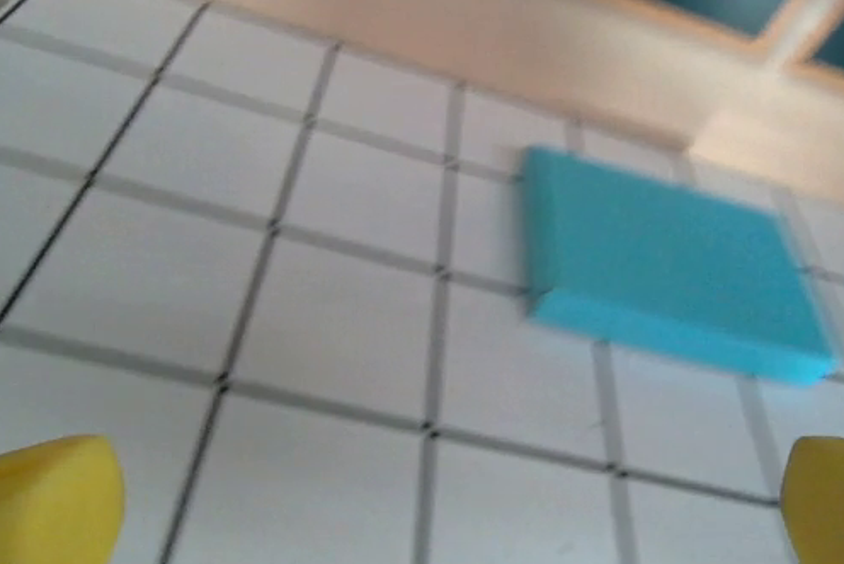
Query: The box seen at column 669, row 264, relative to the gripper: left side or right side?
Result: right
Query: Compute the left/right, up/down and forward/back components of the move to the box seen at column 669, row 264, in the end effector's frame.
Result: right: 0.139 m; down: 0.135 m; forward: 0.295 m
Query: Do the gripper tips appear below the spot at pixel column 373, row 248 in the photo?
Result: yes
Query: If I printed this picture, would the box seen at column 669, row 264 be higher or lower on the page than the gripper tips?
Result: higher
